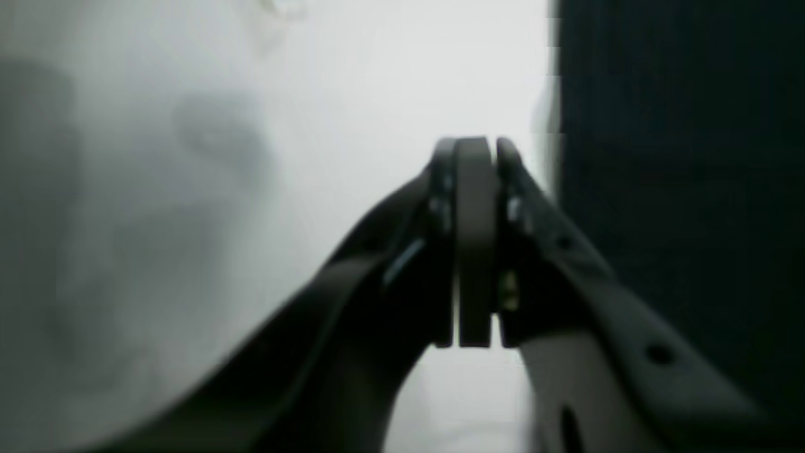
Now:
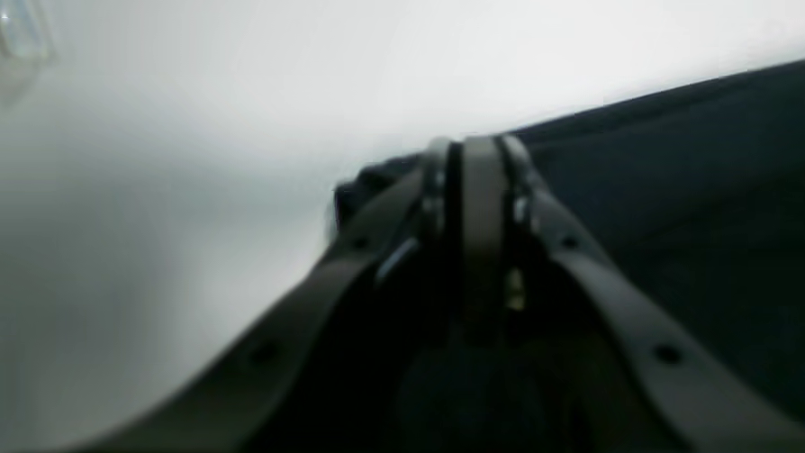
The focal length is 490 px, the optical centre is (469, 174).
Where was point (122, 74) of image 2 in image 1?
[362, 29]
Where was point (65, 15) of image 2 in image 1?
out of view
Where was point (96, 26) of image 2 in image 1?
out of view
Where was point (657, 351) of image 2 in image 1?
on the gripper
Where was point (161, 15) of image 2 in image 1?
out of view
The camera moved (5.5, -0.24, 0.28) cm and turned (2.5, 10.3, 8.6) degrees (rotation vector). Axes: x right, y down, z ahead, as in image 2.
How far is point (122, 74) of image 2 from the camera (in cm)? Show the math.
In image 1: (362, 29)
Lens distortion: small
Without the rotation = (362, 29) rotated by (-2.5, -10.3, -8.6) degrees = (246, 69)
Parallax in x = 246 - 122 = 124 px
Pixels from centre = 246 - 469 = -223 px
Depth = (focal length * move right - pixels from centre * move ahead) / parallax = (490 * 5.5 - (-223) * 0.28) / 124 = (2695 - (-62.44)) / 124 = 2757.44 / 124 = 22.2 cm
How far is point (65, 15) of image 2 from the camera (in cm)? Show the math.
In image 1: out of view, so can't triangulate
Depth by eye: about 21.9 cm
